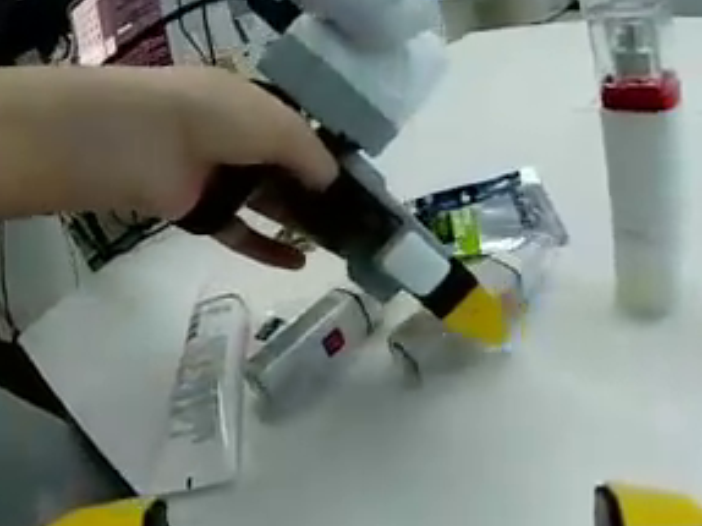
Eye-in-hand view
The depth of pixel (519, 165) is 46.6 centimetres.
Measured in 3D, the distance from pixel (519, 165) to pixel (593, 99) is 19.4 centimetres.
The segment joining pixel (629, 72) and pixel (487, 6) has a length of 303.9 centimetres.
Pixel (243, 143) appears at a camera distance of 18.7 centimetres.
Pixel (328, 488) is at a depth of 23.7 centimetres.
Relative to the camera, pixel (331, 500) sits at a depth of 23.0 centimetres.
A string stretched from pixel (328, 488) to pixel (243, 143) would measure 16.6 centimetres.
